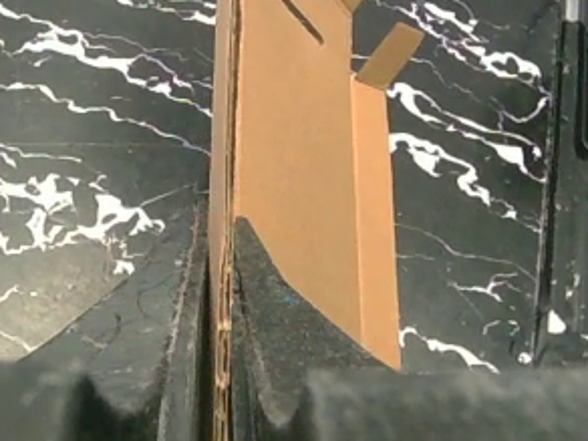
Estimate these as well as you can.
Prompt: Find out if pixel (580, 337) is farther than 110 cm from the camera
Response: No

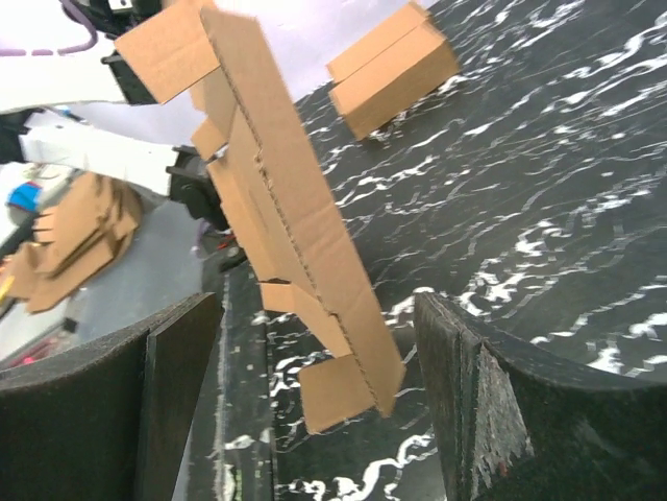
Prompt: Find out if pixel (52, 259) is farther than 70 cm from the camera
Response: Yes

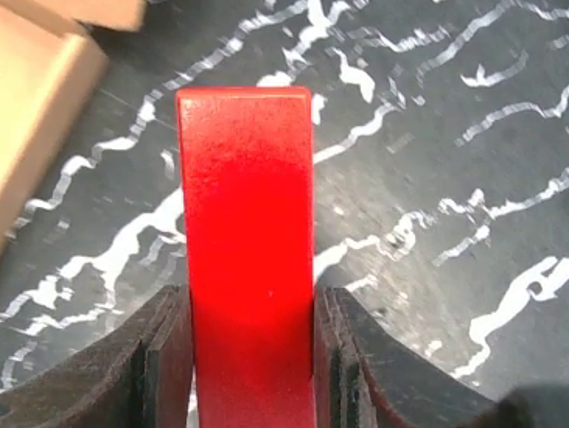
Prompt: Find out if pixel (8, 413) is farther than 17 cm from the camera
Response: No

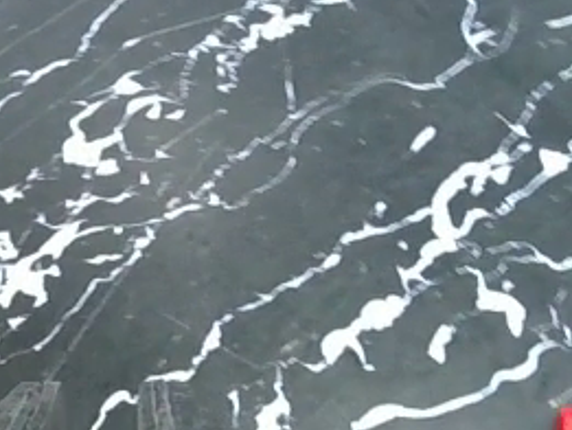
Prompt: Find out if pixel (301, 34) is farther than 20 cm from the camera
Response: Yes

